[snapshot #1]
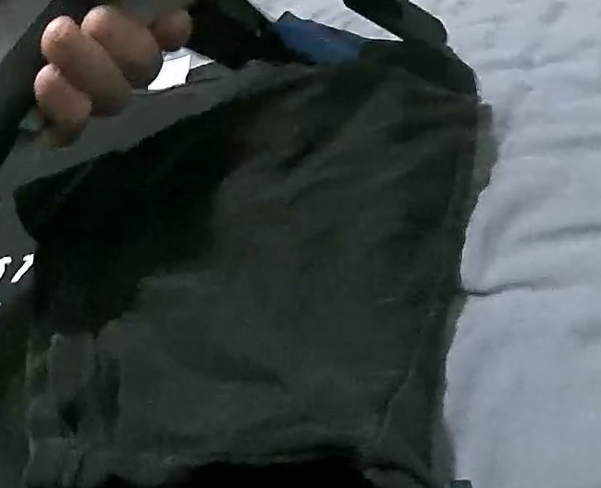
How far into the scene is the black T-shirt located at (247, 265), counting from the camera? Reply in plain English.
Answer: Maybe 20.6 centimetres.
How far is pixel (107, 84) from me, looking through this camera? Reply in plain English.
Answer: Around 22.2 centimetres.
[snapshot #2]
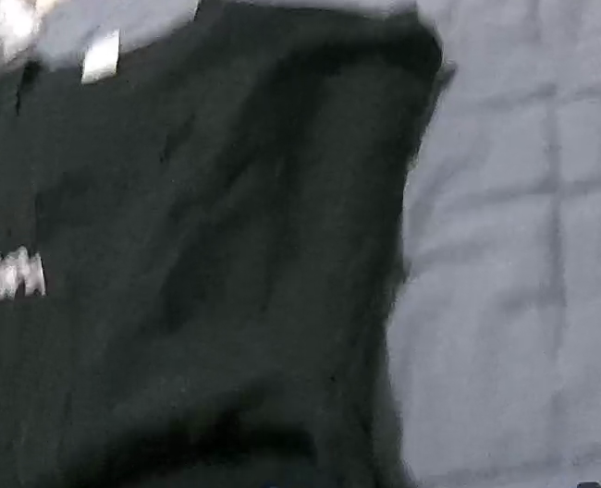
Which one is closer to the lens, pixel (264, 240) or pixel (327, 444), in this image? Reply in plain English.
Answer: That would be pixel (327, 444).
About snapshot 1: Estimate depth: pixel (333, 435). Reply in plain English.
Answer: About 14.9 centimetres from the camera.
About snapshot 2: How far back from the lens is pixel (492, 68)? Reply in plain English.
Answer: Approximately 29.0 centimetres.
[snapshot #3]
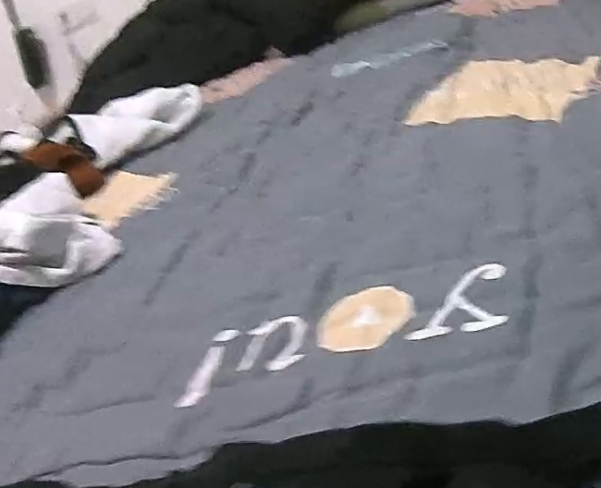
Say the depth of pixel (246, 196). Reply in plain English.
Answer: Roughly 67.7 centimetres.
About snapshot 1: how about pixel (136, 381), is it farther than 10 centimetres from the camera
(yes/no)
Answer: yes
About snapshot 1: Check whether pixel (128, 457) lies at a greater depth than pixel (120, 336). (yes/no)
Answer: no
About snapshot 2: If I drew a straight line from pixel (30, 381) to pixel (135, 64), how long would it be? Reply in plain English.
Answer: The distance is about 22.2 centimetres.
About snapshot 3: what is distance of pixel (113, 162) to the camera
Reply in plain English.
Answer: 101.5 centimetres from the camera.
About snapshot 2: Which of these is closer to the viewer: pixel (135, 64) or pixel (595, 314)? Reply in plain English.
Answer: Pretty sure it's pixel (595, 314).
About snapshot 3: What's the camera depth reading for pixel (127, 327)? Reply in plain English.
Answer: Around 51.4 centimetres.
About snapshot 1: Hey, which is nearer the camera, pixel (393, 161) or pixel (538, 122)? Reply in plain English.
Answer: It looks like pixel (393, 161) is nearer.
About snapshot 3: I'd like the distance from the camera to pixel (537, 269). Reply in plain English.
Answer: It's roughly 37.5 centimetres from the lens.
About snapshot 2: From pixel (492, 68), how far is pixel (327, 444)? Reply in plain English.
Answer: I'd say 19.7 centimetres.
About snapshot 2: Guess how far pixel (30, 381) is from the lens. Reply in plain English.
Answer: The camera is 23.7 centimetres from pixel (30, 381).
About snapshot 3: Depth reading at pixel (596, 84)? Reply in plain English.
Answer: The depth is 61.3 centimetres.
